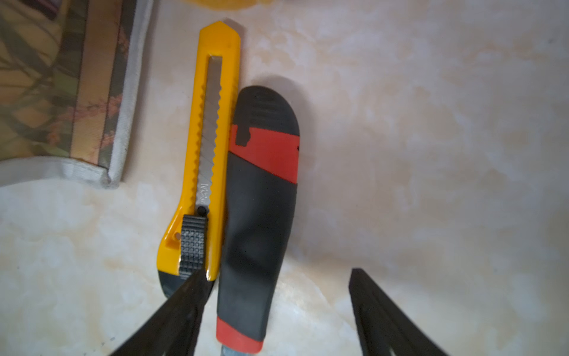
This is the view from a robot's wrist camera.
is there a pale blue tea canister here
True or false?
False.
